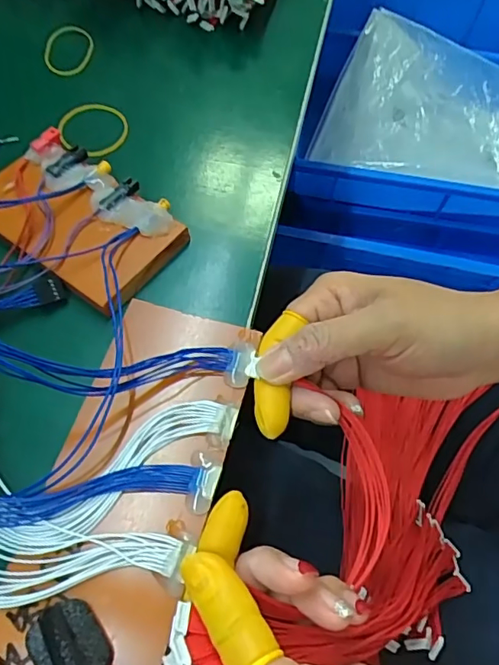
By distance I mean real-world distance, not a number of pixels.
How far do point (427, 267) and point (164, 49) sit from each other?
16.77 inches

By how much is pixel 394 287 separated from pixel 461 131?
2.001 ft

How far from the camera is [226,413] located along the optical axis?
0.818 ft

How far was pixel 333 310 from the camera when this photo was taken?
0.886 feet

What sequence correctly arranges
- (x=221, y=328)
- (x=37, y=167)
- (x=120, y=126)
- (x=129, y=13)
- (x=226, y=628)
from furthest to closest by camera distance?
(x=129, y=13)
(x=120, y=126)
(x=37, y=167)
(x=221, y=328)
(x=226, y=628)

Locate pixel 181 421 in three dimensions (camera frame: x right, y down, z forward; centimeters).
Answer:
(-3.2, 4.2, 25.0)

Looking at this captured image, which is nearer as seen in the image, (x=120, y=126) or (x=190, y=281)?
(x=190, y=281)

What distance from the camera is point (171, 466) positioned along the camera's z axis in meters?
0.24

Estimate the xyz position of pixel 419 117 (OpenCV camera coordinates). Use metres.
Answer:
(0.243, -0.307, 0.754)

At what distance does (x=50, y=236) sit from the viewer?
30.7cm

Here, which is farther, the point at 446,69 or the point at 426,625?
the point at 446,69

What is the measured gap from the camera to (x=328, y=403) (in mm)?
258

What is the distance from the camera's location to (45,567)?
0.22 metres

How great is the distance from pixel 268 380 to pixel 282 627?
0.11 m

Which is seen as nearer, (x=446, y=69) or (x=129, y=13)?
(x=129, y=13)

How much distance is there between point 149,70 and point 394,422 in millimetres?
324

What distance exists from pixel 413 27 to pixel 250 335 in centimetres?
69.5

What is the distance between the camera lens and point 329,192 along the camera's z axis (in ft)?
2.35

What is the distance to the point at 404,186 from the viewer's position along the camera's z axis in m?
0.68

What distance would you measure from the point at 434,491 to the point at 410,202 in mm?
439

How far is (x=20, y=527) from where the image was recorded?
0.738 feet

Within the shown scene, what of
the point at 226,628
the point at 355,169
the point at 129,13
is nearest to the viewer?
the point at 226,628

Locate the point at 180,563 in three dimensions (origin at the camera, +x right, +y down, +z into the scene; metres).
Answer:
(-0.028, 0.095, 0.216)
